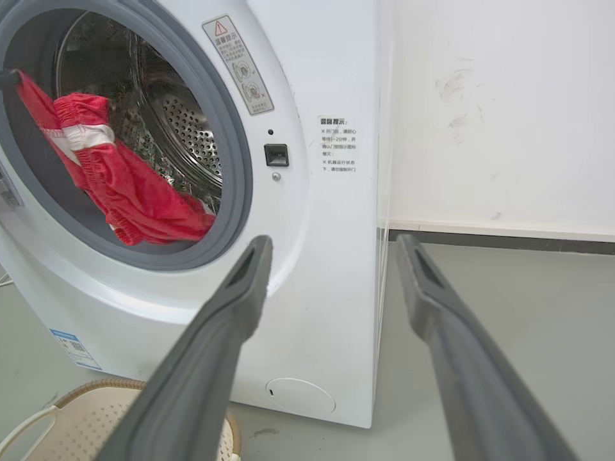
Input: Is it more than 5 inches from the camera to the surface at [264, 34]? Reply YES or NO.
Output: YES
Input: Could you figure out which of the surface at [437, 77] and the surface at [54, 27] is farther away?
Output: surface at [437, 77]
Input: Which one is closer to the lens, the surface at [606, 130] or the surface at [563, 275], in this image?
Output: surface at [606, 130]
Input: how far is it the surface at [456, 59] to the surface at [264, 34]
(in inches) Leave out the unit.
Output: 24.8
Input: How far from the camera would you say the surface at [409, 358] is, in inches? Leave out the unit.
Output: 25.1
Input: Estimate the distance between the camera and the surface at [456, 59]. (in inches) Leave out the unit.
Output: 27.1
